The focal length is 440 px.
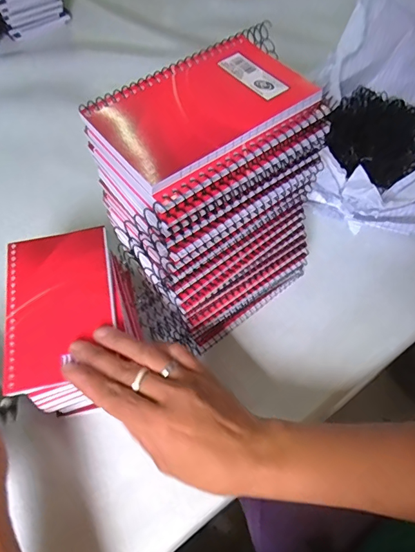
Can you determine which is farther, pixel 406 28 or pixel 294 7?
pixel 294 7

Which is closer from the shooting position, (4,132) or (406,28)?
(406,28)

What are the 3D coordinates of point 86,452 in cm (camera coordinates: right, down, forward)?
(-10.0, 14.5, 36.0)

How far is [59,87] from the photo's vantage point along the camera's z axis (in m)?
0.591

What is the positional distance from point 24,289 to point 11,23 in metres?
0.503

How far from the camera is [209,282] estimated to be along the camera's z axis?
0.368 metres

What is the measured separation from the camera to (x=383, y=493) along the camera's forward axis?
28.5 cm

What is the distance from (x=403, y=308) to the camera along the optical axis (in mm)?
434

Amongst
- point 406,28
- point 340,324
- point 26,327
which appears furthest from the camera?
point 406,28

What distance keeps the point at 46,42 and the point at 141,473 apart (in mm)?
623

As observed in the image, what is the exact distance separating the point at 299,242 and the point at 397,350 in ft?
0.451

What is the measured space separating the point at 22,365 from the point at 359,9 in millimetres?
478

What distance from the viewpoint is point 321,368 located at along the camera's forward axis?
39.4 centimetres

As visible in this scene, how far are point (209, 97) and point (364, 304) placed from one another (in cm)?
25.8

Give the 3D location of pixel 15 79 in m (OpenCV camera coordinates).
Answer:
(-0.267, -0.274, 0.611)

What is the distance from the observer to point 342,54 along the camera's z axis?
47.4 cm

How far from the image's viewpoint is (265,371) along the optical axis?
39.3 centimetres

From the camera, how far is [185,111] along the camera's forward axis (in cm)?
26.8

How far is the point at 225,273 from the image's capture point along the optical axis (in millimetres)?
372

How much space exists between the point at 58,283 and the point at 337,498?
0.254m

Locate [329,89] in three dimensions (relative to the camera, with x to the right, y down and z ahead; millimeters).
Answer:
(128, -196, 461)

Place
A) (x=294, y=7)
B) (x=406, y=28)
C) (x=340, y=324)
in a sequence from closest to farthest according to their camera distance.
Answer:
(x=340, y=324) → (x=406, y=28) → (x=294, y=7)
